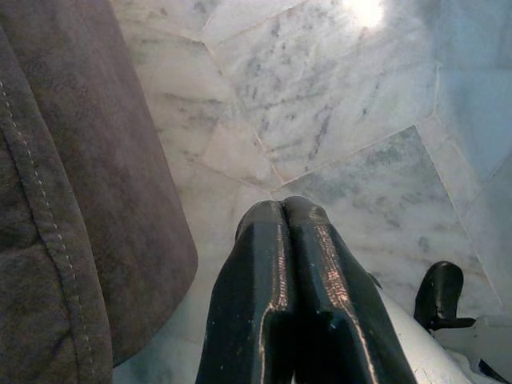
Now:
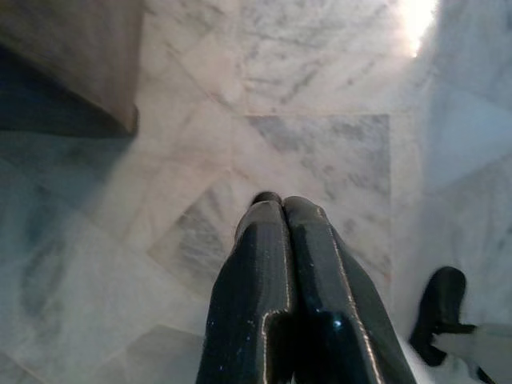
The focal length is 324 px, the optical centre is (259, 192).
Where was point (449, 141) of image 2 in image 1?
[482, 123]
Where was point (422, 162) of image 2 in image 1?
[465, 154]
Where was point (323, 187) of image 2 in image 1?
[383, 219]
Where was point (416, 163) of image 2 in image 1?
[460, 158]
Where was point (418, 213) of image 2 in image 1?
[484, 203]
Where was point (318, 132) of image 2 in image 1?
[356, 170]
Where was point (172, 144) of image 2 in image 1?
[228, 240]
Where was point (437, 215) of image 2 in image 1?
[503, 197]
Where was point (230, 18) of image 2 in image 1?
[229, 104]
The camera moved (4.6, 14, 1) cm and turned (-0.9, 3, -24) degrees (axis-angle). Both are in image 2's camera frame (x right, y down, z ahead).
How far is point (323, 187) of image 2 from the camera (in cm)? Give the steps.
Match in image 1: (383, 219)
Lens distortion: small
With the camera's turn undone = (383, 219) rotated by (0.9, -3, 24) degrees = (344, 257)
Shift in y = 257 - 187 = 70 px
Pixels from centre = 257 - 192 = 65 px
Depth = (focal length * move down - pixels from centre * move ahead) / shift = (324 * 14 - 65 * 1) / 70 = (4536 - 65) / 70 = 4471 / 70 = 63.9 cm
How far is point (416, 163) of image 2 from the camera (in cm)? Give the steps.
Match in image 1: (460, 158)
Lens distortion: small
With the camera's turn undone = (460, 158) rotated by (0.9, -3, 24) degrees = (435, 233)
Shift in y = 233 - 163 = 70 px
Pixels from centre = 233 - 192 = 41 px
Depth = (focal length * move down - pixels from centre * move ahead) / shift = (324 * 14 - 41 * 1) / 70 = (4536 - 41) / 70 = 4495 / 70 = 64.2 cm
